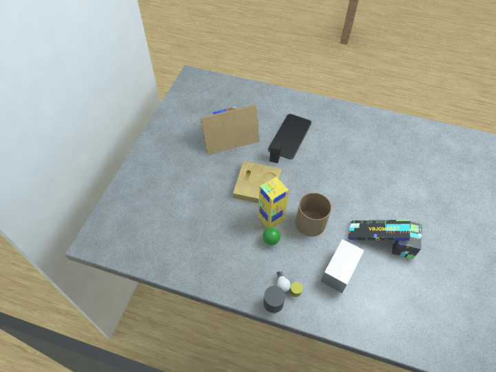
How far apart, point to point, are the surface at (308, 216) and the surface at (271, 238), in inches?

About 5.2 in

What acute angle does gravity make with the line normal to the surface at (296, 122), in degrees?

About 0 degrees

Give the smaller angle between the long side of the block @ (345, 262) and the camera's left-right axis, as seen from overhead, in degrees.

About 59 degrees

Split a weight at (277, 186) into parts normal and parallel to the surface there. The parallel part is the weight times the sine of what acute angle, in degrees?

About 0 degrees

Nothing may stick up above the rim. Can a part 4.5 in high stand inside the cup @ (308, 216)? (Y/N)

N

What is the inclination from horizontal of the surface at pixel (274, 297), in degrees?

About 0 degrees

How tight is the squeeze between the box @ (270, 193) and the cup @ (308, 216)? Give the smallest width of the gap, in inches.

About 1.1 in

